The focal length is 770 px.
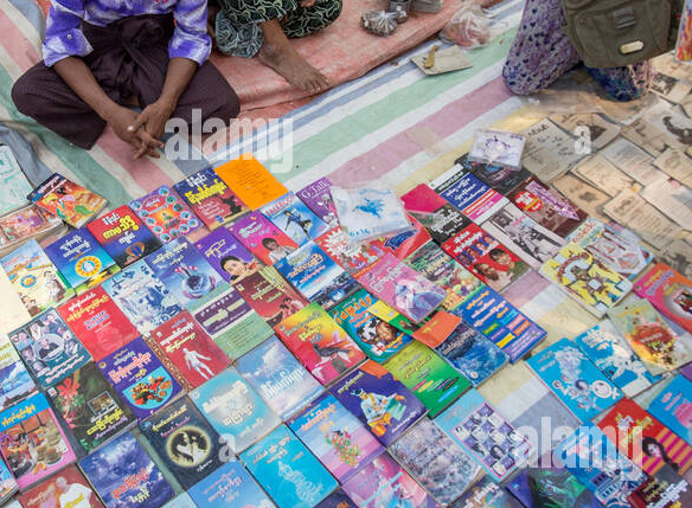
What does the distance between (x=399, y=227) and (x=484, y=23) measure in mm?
1300

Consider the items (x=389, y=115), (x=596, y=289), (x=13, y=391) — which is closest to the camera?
(x=13, y=391)

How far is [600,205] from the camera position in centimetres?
282

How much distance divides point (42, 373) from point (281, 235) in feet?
2.95

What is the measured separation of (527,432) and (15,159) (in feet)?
6.47

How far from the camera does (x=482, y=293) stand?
255 centimetres

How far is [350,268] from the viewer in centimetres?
255

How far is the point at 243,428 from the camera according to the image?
7.14ft

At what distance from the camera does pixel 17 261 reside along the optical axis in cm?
245

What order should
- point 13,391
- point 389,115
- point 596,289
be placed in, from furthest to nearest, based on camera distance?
point 389,115
point 596,289
point 13,391

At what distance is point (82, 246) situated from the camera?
8.20ft

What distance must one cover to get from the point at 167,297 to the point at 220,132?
2.61 feet

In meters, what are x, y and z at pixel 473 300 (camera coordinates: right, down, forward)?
(0.39, 0.14, 2.53)

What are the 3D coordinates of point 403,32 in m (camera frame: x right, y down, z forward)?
(0.24, -0.98, 3.41)

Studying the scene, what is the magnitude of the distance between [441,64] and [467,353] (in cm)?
143

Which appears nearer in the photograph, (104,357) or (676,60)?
(104,357)

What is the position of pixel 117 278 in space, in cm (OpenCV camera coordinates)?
(-74, 8, 245)

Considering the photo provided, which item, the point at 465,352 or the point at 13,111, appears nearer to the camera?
the point at 465,352

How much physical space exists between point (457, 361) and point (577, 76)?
60.2 inches

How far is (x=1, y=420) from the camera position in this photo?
2.09 m

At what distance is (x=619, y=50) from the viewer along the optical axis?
2.85 meters

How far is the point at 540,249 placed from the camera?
269 centimetres

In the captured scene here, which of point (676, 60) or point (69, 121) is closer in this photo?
point (69, 121)
